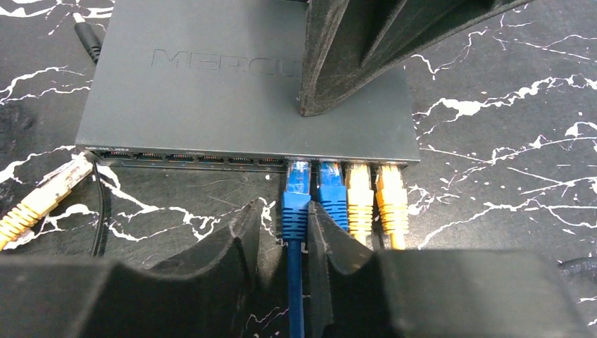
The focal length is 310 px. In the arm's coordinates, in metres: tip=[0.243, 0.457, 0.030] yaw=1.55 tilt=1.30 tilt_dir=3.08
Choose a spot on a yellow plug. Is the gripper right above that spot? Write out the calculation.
Yellow plug: pixel (392, 202)
Spot straight below the gripper: (283, 208)
Gap right in the picture ~ 0.054 m
Gap up in the picture ~ 0.003 m
Picture right, in the arm's axes = (cos(yaw), sin(yaw)) = (cos(1.55), sin(1.55)) = (0.021, 1.000)
Picture up, in the arm's axes = (-sin(yaw), cos(yaw)) = (-1.000, 0.021)
Move = gap right * picture right + gap up * picture up = 0.054 * (0.021, 1.000) + 0.003 * (-1.000, 0.021) = (-0.002, 0.054) m
New position = tip + move = (0.243, 0.457) + (-0.002, 0.054) = (0.241, 0.511) m
Distance to move = sqrt((-0.002)**2 + 0.054**2) = 0.054 m
Lined up (within 0.02 m)? 0.054 >= 0.02, so no
